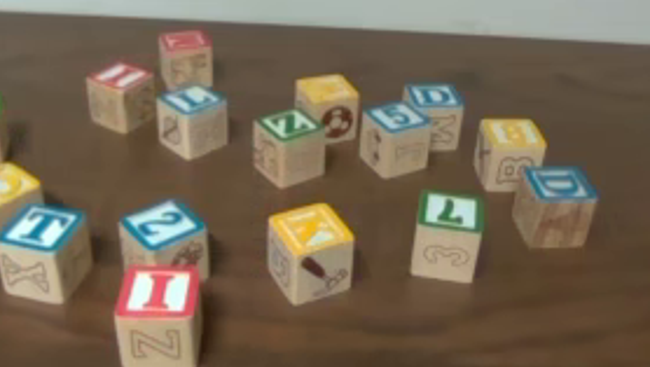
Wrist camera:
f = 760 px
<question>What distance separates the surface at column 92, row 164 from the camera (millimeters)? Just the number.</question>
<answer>425</answer>
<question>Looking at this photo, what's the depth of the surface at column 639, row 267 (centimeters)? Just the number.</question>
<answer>37.2</answer>
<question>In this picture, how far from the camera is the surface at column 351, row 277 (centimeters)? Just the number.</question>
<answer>35.7</answer>
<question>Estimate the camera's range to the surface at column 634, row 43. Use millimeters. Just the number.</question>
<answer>607</answer>
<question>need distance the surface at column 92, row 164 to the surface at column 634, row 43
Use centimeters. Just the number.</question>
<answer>43.2</answer>
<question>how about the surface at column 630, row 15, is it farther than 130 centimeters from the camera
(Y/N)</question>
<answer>N</answer>
